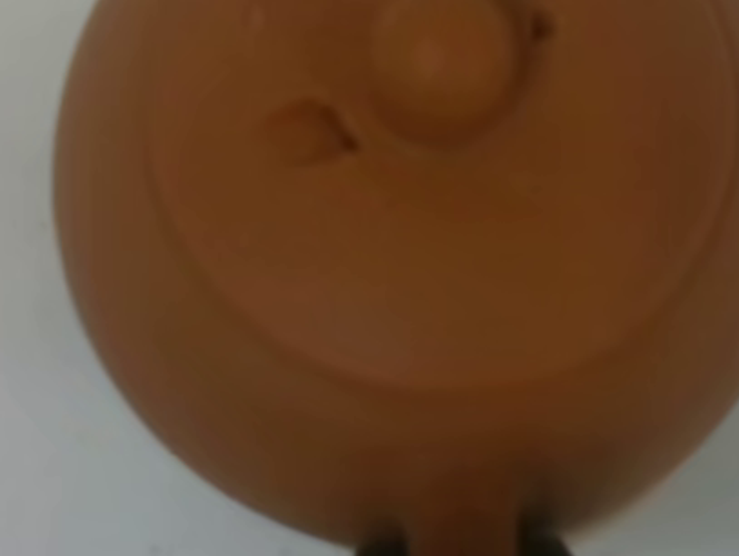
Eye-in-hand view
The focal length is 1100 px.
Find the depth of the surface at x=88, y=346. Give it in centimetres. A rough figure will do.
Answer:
22 cm
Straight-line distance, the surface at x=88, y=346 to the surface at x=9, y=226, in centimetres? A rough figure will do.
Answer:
3 cm
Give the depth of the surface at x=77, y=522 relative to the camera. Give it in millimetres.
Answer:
216 mm
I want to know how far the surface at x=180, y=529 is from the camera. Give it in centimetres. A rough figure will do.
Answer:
21 cm
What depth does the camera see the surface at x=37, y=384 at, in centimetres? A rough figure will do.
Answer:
22 cm
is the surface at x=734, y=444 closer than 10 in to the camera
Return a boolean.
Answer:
True
